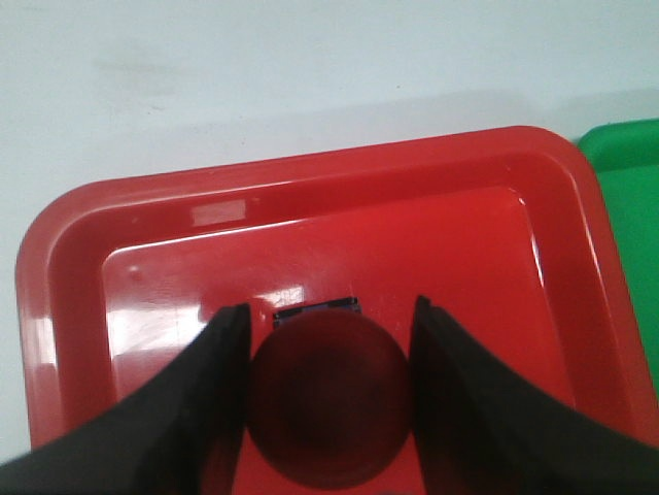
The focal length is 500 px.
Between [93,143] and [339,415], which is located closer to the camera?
[339,415]

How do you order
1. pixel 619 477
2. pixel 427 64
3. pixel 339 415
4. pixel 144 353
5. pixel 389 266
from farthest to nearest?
pixel 427 64
pixel 389 266
pixel 144 353
pixel 339 415
pixel 619 477

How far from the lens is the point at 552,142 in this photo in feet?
0.837

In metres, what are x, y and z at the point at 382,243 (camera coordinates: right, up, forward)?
(0.027, -0.010, 0.260)

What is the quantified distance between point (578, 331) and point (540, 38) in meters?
0.167

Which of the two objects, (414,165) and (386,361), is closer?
(386,361)

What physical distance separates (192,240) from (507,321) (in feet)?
0.542

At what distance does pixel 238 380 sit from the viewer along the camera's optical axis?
107mm

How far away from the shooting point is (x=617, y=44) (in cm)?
30.3

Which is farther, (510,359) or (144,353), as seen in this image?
(510,359)

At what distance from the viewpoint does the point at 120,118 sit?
25.1 centimetres

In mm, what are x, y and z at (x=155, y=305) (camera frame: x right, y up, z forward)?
(-81, -38, 237)

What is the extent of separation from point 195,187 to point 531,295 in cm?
18.0

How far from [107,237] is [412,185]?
0.145 m

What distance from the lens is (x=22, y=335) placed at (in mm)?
199

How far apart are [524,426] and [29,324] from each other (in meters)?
0.195

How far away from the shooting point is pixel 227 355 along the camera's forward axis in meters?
0.097

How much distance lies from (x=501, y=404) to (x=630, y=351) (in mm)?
206

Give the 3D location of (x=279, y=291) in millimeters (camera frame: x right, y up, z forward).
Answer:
(-25, -33, 247)

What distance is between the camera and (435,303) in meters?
0.259

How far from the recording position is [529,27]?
0.297 meters

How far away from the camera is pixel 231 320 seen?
0.110 meters

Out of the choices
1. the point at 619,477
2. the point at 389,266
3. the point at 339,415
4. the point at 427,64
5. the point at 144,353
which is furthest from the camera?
the point at 427,64
